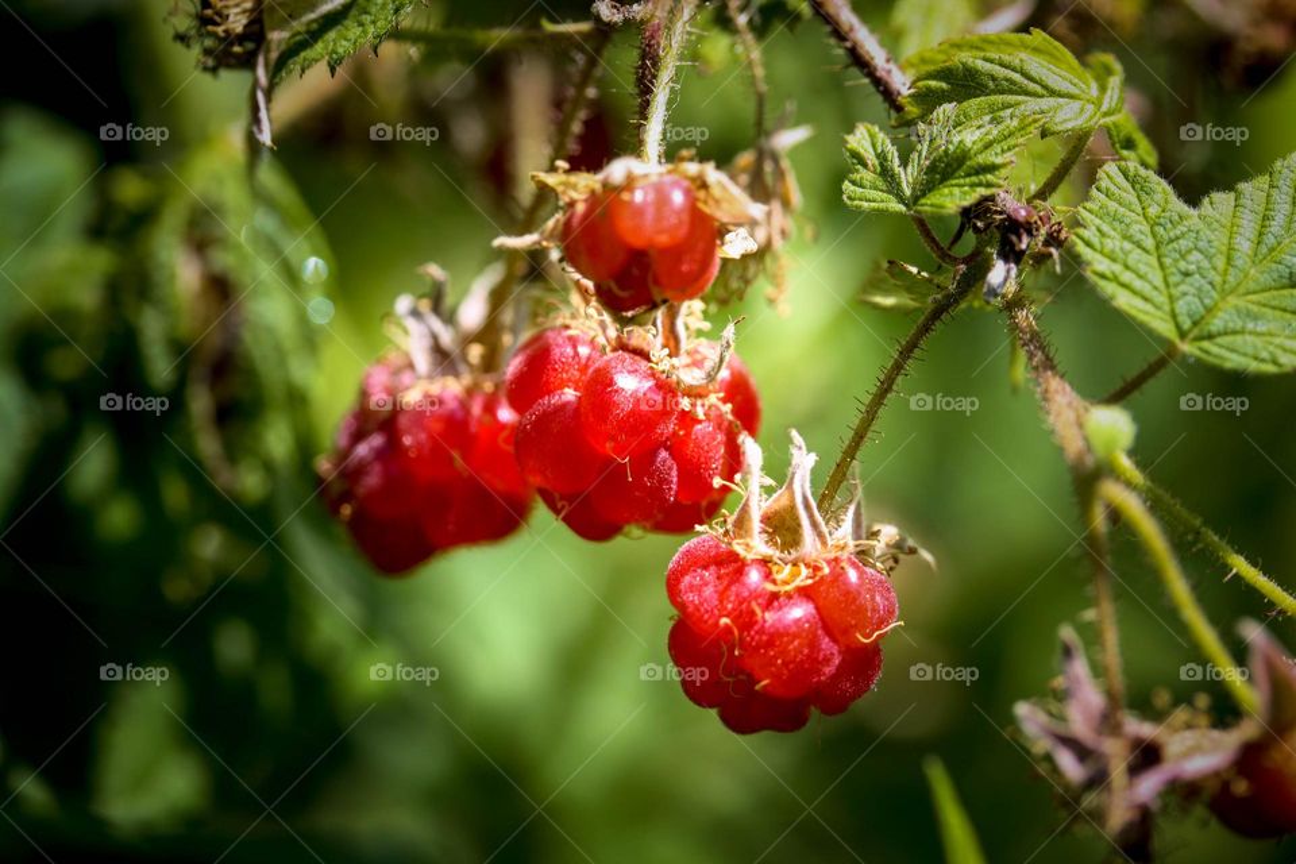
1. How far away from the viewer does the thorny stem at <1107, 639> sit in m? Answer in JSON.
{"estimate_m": 0.115}
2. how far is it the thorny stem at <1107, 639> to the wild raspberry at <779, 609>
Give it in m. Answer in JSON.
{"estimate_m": 0.020}
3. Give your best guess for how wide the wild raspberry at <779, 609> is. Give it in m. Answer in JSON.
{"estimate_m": 0.014}
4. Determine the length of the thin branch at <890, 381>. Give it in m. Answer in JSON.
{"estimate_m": 0.017}
